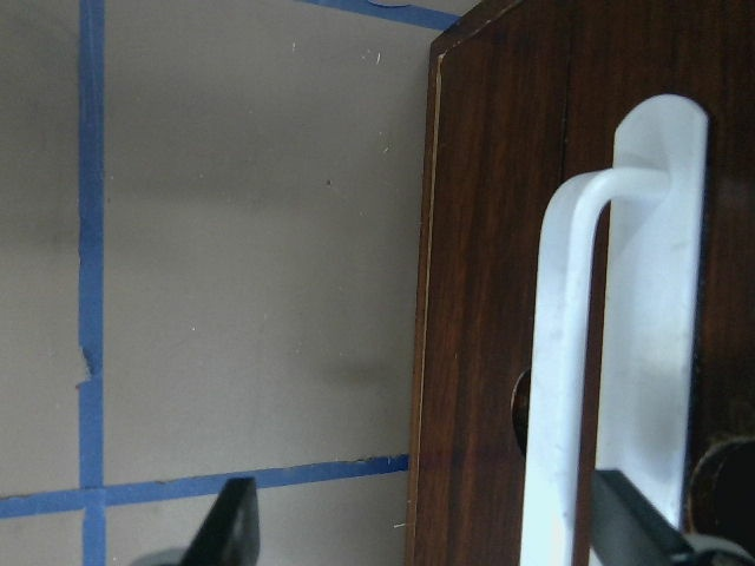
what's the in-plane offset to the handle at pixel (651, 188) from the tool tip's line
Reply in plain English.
Move 5.8 cm to the right and 8.5 cm up to align with the handle at pixel (651, 188).
